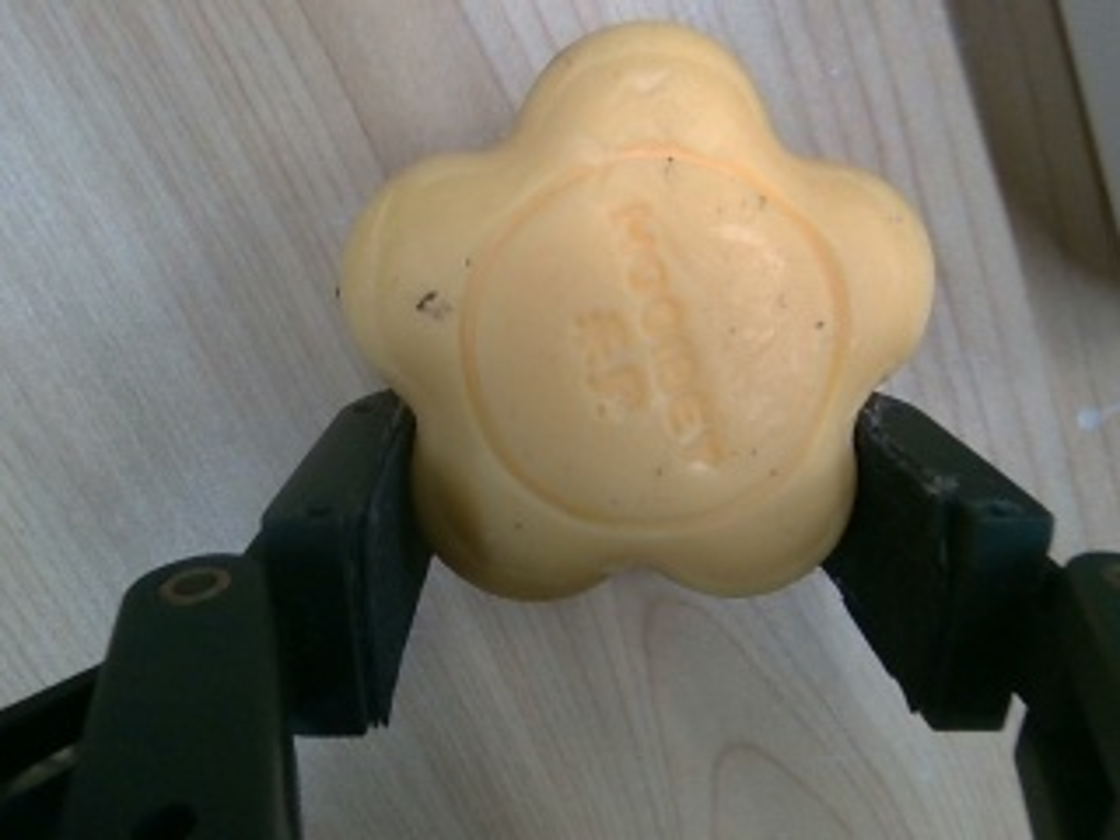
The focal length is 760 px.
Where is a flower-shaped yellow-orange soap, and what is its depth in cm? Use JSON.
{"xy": [635, 288], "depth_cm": 6.4}
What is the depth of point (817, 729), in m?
0.127
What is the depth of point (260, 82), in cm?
10.5
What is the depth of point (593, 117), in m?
0.063
